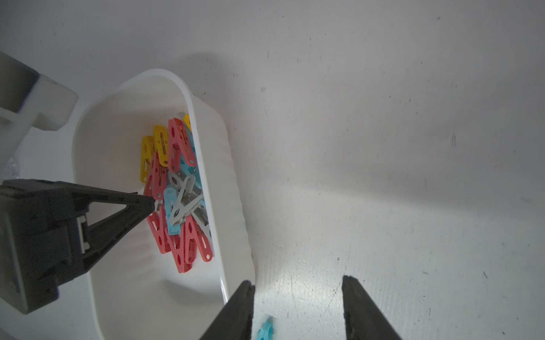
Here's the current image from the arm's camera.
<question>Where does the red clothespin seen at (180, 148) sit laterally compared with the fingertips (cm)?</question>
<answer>11.0 centimetres left</answer>
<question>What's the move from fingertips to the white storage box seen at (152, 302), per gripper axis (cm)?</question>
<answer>14.8 centimetres left, 13.3 centimetres down and 7.0 centimetres forward</answer>
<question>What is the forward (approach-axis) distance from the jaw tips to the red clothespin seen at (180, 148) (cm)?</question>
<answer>13.4 centimetres</answer>
